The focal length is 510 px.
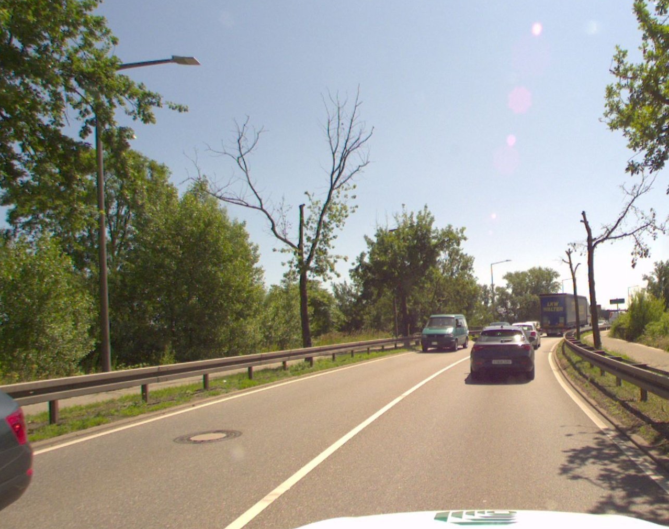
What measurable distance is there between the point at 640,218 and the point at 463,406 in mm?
10882

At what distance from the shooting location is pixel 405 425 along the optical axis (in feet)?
24.5

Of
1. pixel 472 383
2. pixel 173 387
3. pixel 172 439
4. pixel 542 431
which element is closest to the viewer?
pixel 542 431

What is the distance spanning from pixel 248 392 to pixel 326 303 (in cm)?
2579

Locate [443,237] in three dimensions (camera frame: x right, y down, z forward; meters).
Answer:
(6.69, -1.67, 30.86)

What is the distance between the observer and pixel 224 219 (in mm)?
25126

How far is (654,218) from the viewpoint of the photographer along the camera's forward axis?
15.0 m

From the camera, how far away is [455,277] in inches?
1787

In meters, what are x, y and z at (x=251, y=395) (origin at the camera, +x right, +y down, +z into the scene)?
(-1.70, 2.84, 11.67)

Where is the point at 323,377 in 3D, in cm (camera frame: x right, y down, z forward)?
(-26, 329, 1528)

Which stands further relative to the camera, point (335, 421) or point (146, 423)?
point (146, 423)

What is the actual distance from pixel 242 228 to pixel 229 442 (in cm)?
1687

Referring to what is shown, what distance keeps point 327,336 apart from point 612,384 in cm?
2727

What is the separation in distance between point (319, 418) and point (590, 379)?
6186mm

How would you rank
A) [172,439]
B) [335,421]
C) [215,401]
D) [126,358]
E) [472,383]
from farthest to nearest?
[126,358]
[472,383]
[215,401]
[335,421]
[172,439]

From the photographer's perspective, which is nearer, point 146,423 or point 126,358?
point 146,423

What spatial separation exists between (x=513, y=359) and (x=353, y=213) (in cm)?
1014

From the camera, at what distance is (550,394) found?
981cm

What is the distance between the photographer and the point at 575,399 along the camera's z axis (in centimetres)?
892

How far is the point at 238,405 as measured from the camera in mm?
10431

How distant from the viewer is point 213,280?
70.9 feet

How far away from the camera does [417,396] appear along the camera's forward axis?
1041cm

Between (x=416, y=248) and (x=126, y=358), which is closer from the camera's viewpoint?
(x=126, y=358)
